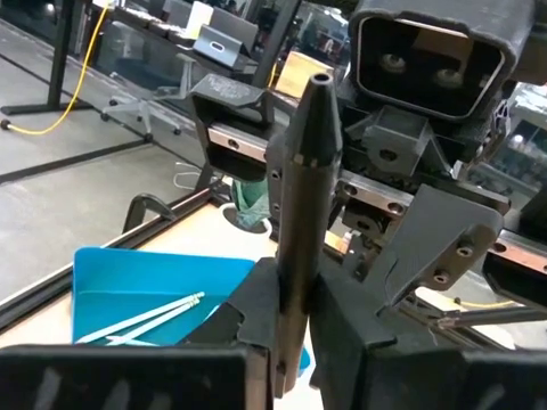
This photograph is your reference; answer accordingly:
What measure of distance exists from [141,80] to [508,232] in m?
3.136

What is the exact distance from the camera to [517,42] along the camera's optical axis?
0.104m

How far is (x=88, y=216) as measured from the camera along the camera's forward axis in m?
1.867

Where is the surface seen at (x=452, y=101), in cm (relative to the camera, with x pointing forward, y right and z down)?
(13.3, 6.3, -3.7)

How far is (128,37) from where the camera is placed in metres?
2.850

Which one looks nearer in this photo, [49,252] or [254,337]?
[254,337]

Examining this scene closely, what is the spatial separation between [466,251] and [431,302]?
74.6cm

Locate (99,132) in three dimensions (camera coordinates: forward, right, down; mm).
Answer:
(2689, -1294, -538)

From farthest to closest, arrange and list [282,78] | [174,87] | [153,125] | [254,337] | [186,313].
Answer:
[153,125] → [174,87] → [282,78] → [186,313] → [254,337]

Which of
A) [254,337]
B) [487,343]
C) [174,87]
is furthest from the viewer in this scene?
[174,87]

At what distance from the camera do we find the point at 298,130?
6.7cm

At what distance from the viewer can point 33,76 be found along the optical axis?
2.953m

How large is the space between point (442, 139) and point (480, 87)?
2.6 centimetres

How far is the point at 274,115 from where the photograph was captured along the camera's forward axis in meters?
0.166

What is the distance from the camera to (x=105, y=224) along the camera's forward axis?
6.139ft

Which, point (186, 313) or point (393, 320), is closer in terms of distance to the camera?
point (393, 320)

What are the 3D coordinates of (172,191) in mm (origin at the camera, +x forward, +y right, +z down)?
(2425, -671, -86)

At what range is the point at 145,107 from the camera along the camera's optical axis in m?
3.094

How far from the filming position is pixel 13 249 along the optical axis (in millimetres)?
1496

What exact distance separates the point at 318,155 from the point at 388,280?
0.079 meters

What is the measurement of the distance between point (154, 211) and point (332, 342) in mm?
608

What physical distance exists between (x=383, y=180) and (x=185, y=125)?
3300mm

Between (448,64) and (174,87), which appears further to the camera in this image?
(174,87)
